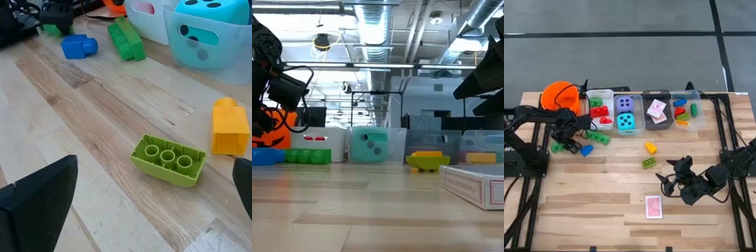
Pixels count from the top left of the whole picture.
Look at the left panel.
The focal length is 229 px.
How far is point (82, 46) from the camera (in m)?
0.400
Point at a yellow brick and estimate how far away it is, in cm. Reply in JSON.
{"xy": [229, 126], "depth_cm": 20.9}
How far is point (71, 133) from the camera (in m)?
0.281
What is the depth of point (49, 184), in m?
0.079
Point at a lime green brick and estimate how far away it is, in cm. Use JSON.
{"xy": [168, 160], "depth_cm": 20.2}
